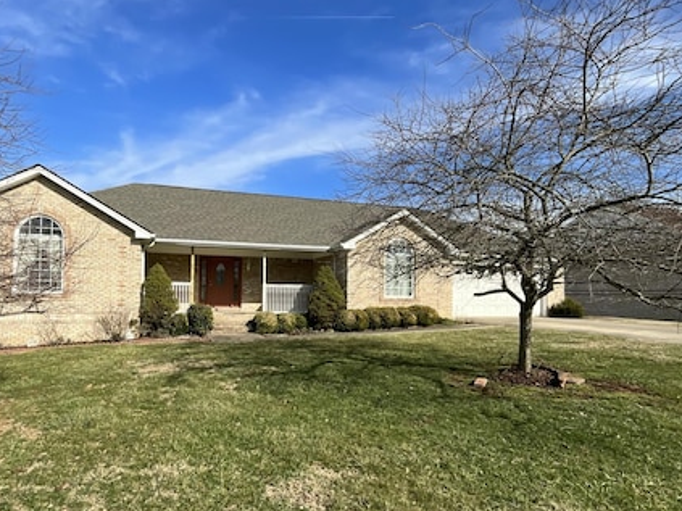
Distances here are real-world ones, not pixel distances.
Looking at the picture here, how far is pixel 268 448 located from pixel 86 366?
6.38 meters

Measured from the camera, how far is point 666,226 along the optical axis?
20.9 ft

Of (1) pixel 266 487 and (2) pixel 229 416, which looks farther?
(2) pixel 229 416

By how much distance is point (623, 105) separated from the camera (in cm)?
645

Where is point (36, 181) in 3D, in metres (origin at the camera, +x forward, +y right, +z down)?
(13.09, -8.34, -2.01)

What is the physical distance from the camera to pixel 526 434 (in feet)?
18.7

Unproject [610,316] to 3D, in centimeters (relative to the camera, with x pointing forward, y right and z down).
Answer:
(2415, 1255, 295)

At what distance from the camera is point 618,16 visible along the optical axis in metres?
6.11

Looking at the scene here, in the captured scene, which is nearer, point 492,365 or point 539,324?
point 492,365

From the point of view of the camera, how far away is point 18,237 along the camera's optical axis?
12.5 meters

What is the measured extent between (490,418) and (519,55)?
4.79 meters

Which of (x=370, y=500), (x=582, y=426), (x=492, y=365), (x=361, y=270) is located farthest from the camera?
(x=361, y=270)

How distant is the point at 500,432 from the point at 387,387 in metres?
2.50

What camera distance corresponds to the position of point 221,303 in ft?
63.1

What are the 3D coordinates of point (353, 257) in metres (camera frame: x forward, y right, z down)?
(17.00, 0.40, 0.09)

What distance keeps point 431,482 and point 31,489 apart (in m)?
3.52

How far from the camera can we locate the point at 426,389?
7.92 meters

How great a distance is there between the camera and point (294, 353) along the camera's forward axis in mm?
11645

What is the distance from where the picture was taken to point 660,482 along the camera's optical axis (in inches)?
177

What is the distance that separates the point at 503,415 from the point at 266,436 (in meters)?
3.11

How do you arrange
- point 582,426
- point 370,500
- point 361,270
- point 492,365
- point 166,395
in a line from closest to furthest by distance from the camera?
point 370,500
point 582,426
point 166,395
point 492,365
point 361,270

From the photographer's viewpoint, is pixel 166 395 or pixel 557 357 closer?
pixel 166 395

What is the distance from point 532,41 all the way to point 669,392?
18.6ft
